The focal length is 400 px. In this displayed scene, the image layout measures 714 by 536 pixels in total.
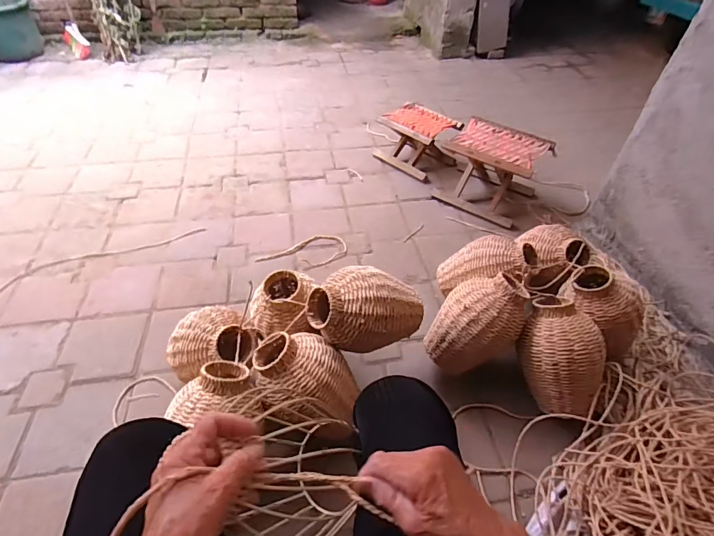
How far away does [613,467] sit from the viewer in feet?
2.557

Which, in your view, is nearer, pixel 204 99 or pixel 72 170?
pixel 72 170

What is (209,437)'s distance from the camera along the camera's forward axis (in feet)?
1.111

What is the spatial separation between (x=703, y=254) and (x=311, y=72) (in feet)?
7.078

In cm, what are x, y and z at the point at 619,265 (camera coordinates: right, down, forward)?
(88.6, -0.9, 136.5)

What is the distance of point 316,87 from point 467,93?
0.914 meters

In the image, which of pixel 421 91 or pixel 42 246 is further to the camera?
pixel 421 91

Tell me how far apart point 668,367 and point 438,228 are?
0.773m

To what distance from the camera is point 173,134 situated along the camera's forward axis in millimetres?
1891

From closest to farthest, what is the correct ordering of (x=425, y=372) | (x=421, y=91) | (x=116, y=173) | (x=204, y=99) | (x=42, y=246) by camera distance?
(x=425, y=372) → (x=42, y=246) → (x=116, y=173) → (x=204, y=99) → (x=421, y=91)

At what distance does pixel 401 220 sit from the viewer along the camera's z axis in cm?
149.1

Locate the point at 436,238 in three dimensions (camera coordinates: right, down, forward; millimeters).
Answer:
(280, -104, 1421)

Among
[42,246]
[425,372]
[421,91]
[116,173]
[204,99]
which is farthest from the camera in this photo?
[421,91]

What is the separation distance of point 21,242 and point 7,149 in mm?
772

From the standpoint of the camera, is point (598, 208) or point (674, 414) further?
point (598, 208)

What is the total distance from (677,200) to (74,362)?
1.674 m

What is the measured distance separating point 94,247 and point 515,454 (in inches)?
53.93

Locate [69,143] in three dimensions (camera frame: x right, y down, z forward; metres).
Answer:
(-1.304, -0.565, 1.828)

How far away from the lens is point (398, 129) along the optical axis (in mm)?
1617

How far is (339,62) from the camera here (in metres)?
2.615

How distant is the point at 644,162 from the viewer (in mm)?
1238

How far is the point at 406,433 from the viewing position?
0.443 metres

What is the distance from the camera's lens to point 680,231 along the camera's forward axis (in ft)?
3.785
